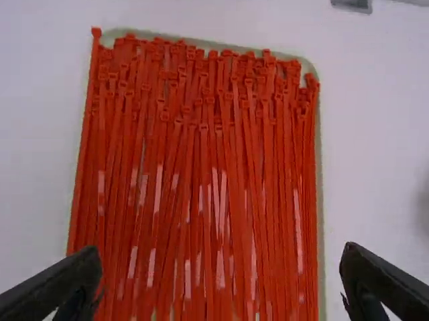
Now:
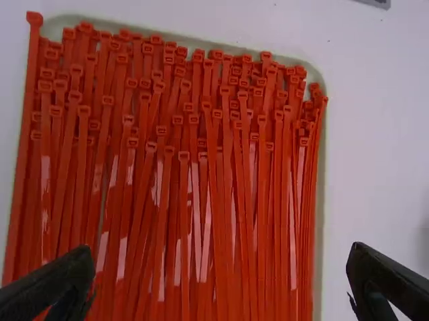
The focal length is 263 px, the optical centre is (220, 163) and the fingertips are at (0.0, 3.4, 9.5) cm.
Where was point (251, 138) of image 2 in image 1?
[257, 115]
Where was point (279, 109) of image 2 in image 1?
[279, 92]
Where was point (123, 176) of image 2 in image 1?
[157, 143]
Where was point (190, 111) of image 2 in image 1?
[208, 94]
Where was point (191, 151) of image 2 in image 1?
[209, 124]
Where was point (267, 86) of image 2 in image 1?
[268, 74]
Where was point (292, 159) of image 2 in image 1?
[292, 132]
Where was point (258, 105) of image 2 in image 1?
[261, 89]
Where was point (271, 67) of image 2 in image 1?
[271, 60]
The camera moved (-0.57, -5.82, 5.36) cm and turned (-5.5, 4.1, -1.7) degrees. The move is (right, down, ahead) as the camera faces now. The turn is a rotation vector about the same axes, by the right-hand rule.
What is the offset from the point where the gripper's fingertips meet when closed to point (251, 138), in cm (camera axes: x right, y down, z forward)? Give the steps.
Same point in image 1: (257, 115)
Lens distortion: small
Corrected for the turn = (257, 115) rotated by (5.5, -4.1, 1.7) degrees = (240, 90)
Disparity in y = 90 − 138 = -48 px
Pixels from centre = 90 − 163 = -73 px
Depth = (focal length × move down − pixels from centre × move ahead) / disparity = (263 × (-5.82) − (-73) × 5.36) / (-48) = (-1530.66 − (-391.28)) / (-48) = -1139.38 / (-48) = 23.7 cm
Right of the camera = (x − centre x) × depth / focal length = (251 − 220) × 23.7 / 263 = 2.8 cm
Down from the camera = (y − centre y) × depth / focal length = (138 − 163) × 23.7 / 263 = -2.3 cm
Offset = (right, down, depth) − fingertips = (2.8, -2.3, 23.7) − (0.0, 3.4, 9.5) = (2.8, -5.7, 14.2) cm
Would the fingertips close on that exact spot? no
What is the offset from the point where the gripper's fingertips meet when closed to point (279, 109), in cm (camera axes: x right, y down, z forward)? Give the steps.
Same point in image 1: (279, 92)
Lens distortion: small
Corrected for the turn = (279, 92) rotated by (5.5, -4.1, 1.7) degrees = (263, 67)
Disparity in y = 67 − 109 = -42 px
Pixels from centre = 67 − 163 = -96 px
Depth = (focal length × move down − pixels from centre × move ahead) / disparity = (263 × (-5.82) − (-96) × 5.36) / (-42) = (-1530.66 − (-514.56)) / (-42) = -1016.1 / (-42) = 24.2 cm
Right of the camera = (x − centre x) × depth / focal length = (279 − 220) × 24.2 / 263 = 5.4 cm
Down from the camera = (y − centre y) × depth / focal length = (109 − 163) × 24.2 / 263 = -5.0 cm
Offset = (right, down, depth) − fingertips = (5.4, -5.0, 24.2) − (0.0, 3.4, 9.5) = (5.4, -8.4, 14.7) cm
Would the fingertips close on that exact spot? no
